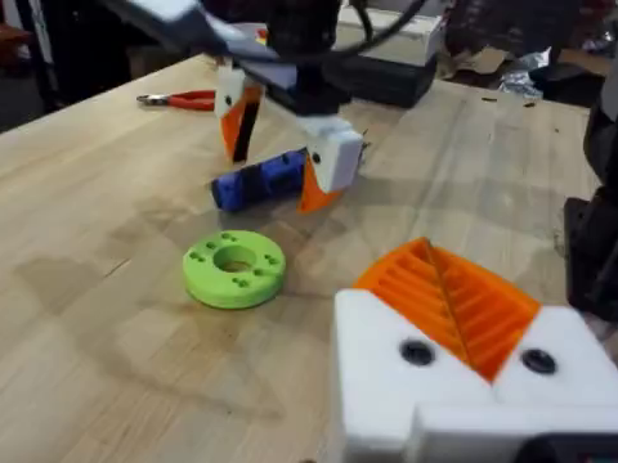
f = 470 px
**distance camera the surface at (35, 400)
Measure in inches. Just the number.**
12.2

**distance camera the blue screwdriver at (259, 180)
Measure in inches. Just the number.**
19.8

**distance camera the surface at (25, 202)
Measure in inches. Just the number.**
19.5

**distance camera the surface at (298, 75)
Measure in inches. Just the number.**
16.1

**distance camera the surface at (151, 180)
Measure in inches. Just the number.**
21.6

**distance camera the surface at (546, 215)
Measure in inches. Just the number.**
21.4

